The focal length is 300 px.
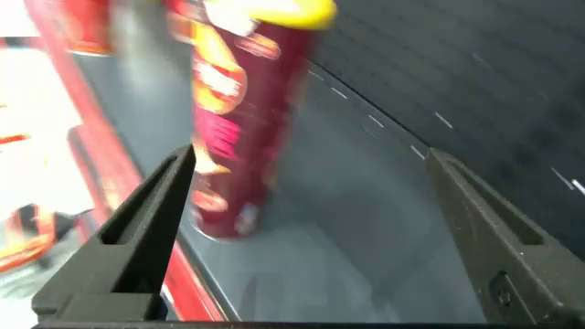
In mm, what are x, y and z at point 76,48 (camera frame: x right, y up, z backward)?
(-303, 163, -417)

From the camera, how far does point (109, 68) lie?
0.41m

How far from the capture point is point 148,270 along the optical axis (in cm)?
8.2

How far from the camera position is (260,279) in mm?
257

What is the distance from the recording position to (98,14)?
38.7cm

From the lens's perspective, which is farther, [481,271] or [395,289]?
[395,289]

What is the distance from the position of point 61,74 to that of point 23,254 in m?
0.89

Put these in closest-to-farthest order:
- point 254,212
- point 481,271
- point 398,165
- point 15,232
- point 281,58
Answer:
point 481,271, point 281,58, point 254,212, point 398,165, point 15,232

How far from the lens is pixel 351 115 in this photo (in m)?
0.44

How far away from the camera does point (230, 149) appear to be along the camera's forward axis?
7.76 inches

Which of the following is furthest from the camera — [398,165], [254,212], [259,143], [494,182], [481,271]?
[398,165]

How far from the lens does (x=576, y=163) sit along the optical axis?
27.1cm

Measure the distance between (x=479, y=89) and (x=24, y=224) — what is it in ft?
4.50

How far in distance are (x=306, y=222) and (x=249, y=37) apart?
212 mm

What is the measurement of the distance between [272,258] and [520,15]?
12.60 inches

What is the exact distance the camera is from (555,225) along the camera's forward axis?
0.971ft

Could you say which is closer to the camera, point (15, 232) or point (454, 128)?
point (454, 128)

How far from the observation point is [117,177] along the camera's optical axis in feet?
1.04

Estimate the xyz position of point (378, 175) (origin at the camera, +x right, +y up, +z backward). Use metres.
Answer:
(0.116, -0.015, -0.393)

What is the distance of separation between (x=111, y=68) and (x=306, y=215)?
34.3 centimetres

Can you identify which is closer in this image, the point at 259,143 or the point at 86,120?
the point at 259,143

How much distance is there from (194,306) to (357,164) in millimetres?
257

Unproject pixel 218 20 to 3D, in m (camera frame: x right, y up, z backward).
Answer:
(-0.035, 0.071, -0.145)
